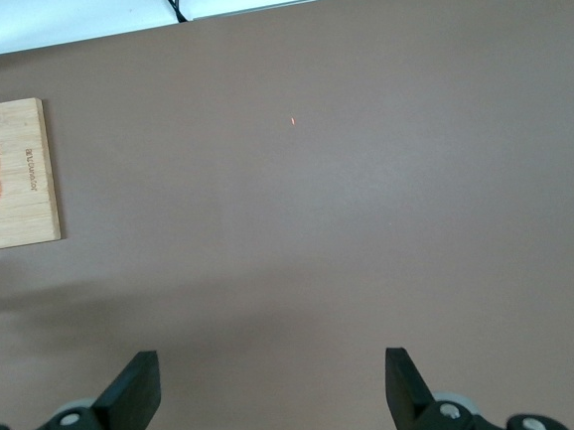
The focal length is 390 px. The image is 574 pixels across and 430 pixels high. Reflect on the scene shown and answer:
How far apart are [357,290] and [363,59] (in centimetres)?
37.8

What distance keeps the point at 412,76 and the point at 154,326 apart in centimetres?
59.2

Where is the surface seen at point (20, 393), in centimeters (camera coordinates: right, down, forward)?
(-45.2, 30.3, 65.8)

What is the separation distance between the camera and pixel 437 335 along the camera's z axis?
2.021 feet

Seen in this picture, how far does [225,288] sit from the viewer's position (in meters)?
0.64

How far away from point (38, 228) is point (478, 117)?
2.445ft

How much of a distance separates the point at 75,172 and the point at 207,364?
0.39m

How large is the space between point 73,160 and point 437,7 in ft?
2.14

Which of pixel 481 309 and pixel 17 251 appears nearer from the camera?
pixel 481 309

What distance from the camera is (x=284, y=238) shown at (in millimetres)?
631

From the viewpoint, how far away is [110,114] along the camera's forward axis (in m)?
0.65

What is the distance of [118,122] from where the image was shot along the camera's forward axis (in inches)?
25.51

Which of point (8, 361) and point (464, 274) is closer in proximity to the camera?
point (464, 274)

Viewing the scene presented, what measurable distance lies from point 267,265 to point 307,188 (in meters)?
0.14

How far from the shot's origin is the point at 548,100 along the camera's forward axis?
0.60 metres

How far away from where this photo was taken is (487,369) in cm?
61.1

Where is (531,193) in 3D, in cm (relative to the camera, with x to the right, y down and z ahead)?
(39.7, -3.5, 60.7)

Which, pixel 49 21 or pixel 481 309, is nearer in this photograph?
pixel 481 309

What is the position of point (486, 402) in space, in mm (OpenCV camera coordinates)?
(325, 306, 611)

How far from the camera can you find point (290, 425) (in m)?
0.63

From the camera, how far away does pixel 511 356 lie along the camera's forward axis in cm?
60.9
